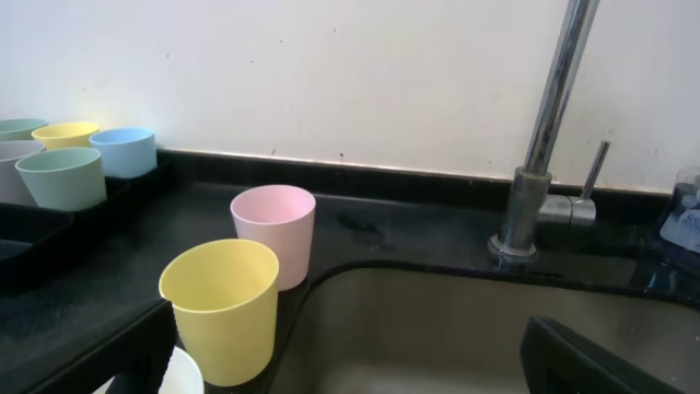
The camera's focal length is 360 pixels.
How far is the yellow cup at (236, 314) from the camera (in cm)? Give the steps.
Physical span ≈ 10.1 cm
Endpoints: (204, 244), (262, 370)
Span in the image = sqrt((262 - 204)^2 + (370 - 244)^2) = 139 px
Depth = focal length * physical span / span in the image = 360 * 10.1 / 139 = 26.2 cm
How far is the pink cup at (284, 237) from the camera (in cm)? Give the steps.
Physical span ≈ 6.6 cm
Endpoints: (238, 232), (311, 240)
Span in the image = sqrt((311 - 238)^2 + (240 - 232)^2) = 73 px
Depth = focal length * physical span / span in the image = 360 * 6.6 / 73 = 32.5 cm
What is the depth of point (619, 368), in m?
0.067
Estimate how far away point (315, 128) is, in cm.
49.8
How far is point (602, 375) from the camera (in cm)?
6.7
